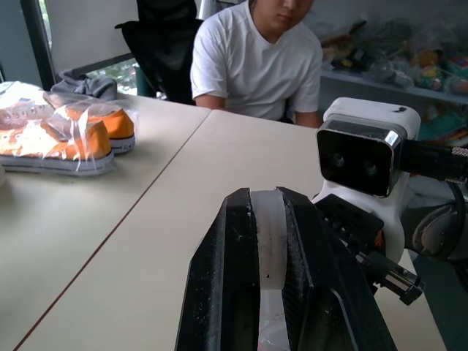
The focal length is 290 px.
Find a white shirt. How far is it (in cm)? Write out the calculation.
Location: (256, 58)
Edge pixels: (194, 52), (320, 68)
Size in the image = √((320 − 194)² + (68 − 52)²) = 127 px
Physical size ≈ 44.7 cm
Depth = focal length × physical size / size in the image = 290 × 44.7 / 127 = 102.1 cm
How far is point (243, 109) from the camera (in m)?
1.045
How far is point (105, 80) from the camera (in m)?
0.664
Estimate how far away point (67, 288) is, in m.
0.285
